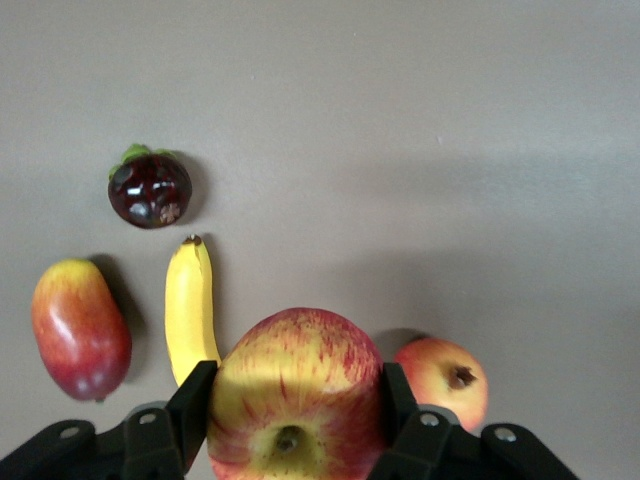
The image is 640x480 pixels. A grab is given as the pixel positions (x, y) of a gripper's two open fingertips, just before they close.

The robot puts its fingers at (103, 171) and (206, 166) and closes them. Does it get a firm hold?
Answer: Yes

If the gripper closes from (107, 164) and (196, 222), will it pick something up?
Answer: Yes

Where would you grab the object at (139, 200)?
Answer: [[151, 141], [165, 239]]

